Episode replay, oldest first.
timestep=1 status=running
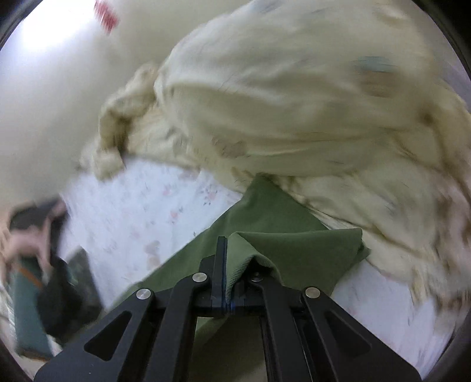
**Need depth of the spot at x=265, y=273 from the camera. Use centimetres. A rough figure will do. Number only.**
8

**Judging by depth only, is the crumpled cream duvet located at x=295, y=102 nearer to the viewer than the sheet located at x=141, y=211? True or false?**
true

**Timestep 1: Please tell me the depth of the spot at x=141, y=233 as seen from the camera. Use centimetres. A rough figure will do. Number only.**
40

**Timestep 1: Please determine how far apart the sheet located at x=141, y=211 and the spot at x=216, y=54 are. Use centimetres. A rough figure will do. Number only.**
41

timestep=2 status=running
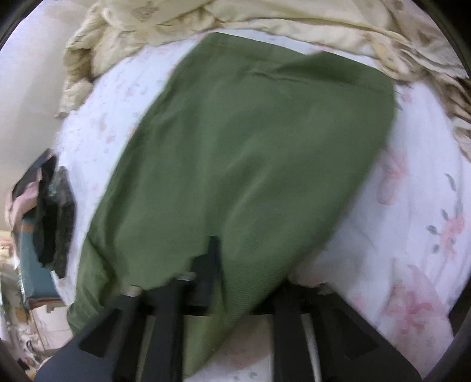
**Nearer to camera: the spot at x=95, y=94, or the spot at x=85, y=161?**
spot at x=85, y=161

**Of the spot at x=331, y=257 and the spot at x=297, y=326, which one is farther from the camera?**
spot at x=331, y=257

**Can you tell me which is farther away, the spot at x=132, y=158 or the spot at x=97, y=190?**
spot at x=97, y=190

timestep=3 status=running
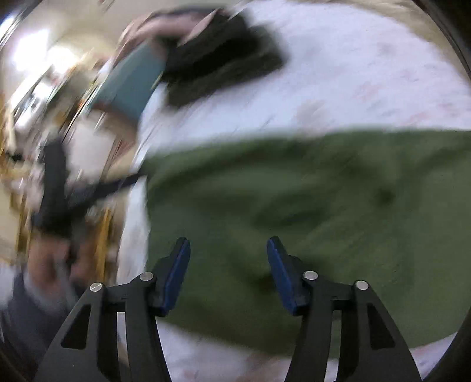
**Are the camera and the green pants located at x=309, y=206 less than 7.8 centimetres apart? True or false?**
false

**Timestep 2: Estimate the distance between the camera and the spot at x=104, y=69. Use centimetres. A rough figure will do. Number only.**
46

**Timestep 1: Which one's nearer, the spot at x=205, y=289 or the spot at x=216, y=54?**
spot at x=205, y=289

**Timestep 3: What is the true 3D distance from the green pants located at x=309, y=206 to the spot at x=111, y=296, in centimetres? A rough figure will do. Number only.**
19

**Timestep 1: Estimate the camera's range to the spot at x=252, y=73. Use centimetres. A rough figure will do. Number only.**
19

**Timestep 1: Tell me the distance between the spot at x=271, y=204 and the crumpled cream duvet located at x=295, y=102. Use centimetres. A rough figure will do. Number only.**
17

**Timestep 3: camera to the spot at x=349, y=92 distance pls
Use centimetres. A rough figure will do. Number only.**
20

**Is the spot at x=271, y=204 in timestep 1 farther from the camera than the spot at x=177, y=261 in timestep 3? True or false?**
true

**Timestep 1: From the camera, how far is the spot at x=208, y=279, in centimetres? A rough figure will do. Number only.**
8

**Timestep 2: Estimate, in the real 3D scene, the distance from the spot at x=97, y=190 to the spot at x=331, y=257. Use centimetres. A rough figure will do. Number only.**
36

